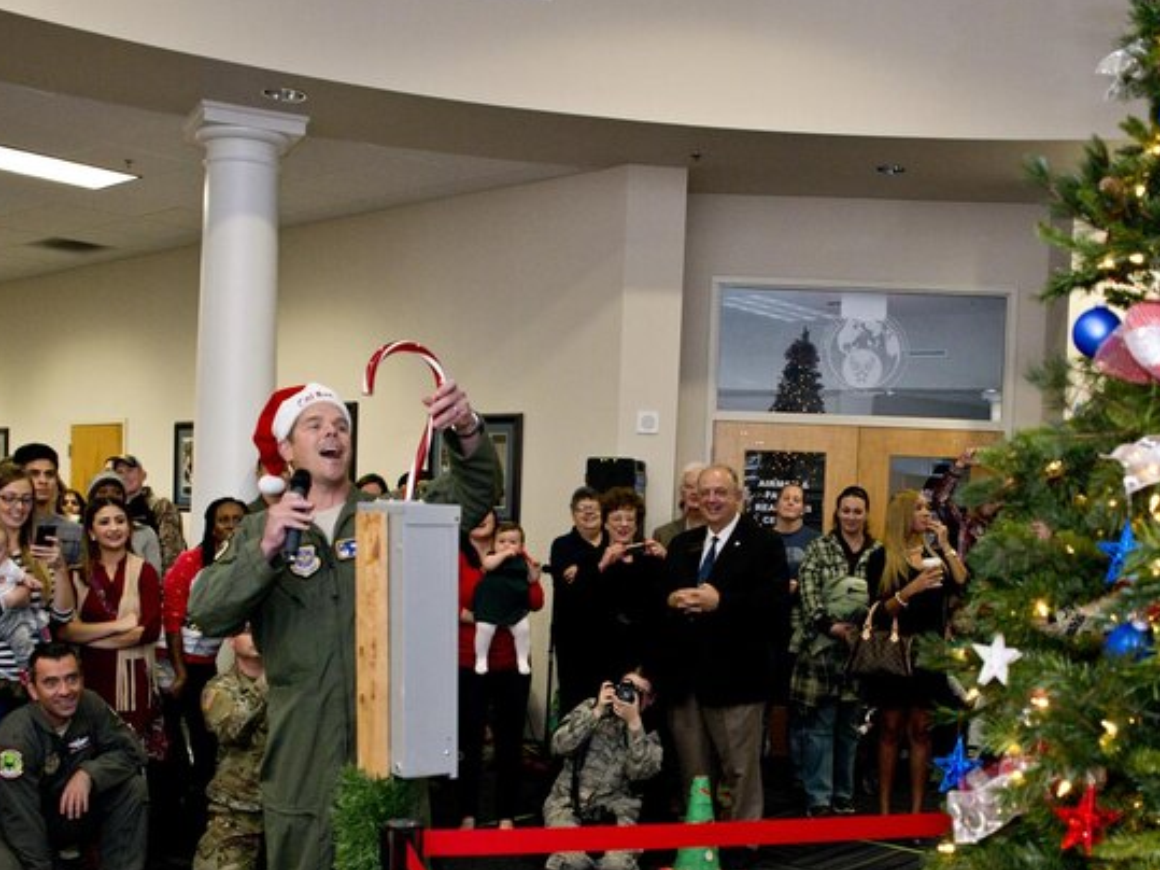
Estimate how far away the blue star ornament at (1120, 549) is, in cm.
160.1
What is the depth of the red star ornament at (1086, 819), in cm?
156.5
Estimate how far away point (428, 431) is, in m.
2.83
